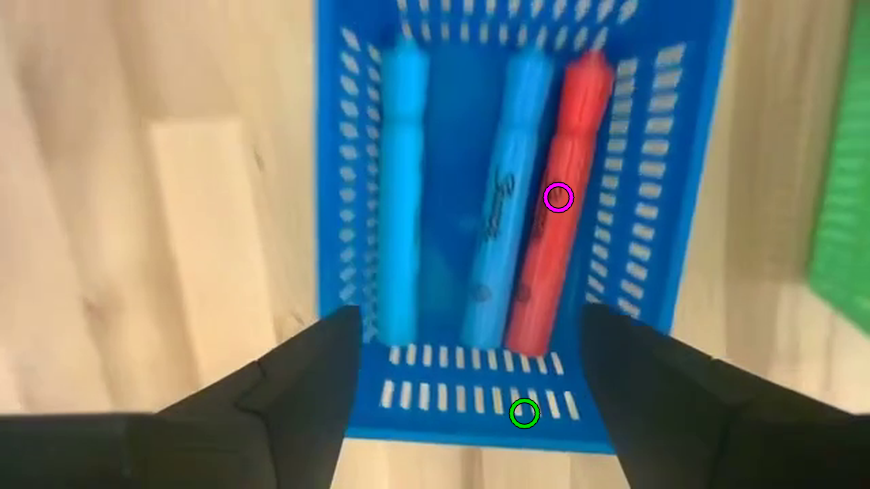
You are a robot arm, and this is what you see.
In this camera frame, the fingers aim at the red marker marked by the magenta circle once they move up.
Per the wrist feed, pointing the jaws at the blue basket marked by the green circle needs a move down.
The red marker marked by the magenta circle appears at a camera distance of 171 millimetres.
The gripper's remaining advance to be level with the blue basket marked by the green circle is 36 millimetres.
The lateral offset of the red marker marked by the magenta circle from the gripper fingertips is 39 millimetres to the right.
